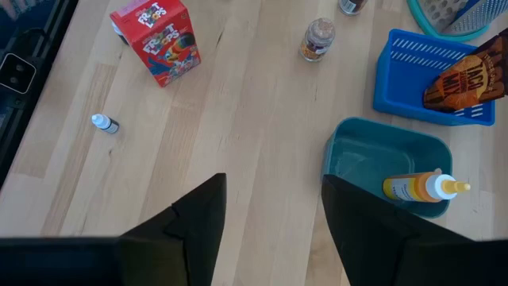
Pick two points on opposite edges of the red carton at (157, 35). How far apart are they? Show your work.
Real size ≈ 7.3 cm
Endpoints: (135, 51), (189, 15)
Size in the image = √((189 - 135)² + (51 - 15)²) = 65 px
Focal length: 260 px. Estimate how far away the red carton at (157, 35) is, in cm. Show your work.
Distance from the camera = focal length × real size / size in the image = 260 × 7.3 / 65 = 29.2 cm
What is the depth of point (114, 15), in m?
0.269
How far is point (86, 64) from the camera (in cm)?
38.4
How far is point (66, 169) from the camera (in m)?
0.352
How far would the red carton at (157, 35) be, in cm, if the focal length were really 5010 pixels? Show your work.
Distance from the camera = focal length × real size / size in the image = 5010 × 7.3 / 65 = 562.7 cm
